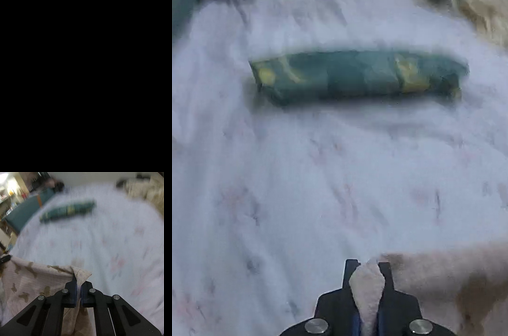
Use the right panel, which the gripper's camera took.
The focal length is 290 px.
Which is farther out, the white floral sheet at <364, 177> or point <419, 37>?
Point <419, 37>.
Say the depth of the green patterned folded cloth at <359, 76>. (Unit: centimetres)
36.2 cm.
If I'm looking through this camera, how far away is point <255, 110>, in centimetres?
35.7 cm.
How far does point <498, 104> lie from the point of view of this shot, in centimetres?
40.7 cm.
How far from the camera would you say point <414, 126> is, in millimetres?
348 mm.
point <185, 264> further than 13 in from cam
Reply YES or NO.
NO.
